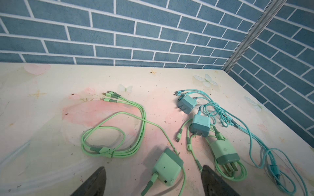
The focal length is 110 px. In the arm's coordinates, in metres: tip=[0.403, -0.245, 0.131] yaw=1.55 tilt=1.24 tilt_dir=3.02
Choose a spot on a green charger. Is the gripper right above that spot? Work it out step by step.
Green charger: pixel (167, 167)
Where the gripper would land: (131, 194)
Offset right in the picture: about 0.054 m
Offset up in the picture: about 0.033 m
Picture right, in the arm's axes = (cos(yaw), sin(yaw)) = (cos(1.55), sin(1.55)) = (0.021, 1.000)
Picture up, in the arm's axes = (-sin(yaw), cos(yaw)) = (-1.000, 0.021)
Move = offset right * picture right + offset up * picture up = 0.054 * (0.021, 1.000) + 0.033 * (-1.000, 0.021) = (-0.032, 0.055) m
Target = tip + move = (0.403, -0.245) + (-0.032, 0.055) = (0.371, -0.190) m
Length of the move = sqrt((-0.032)^2 + 0.055^2) = 0.064 m
Lined up (within 0.02 m)? 0.064 >= 0.02, so no
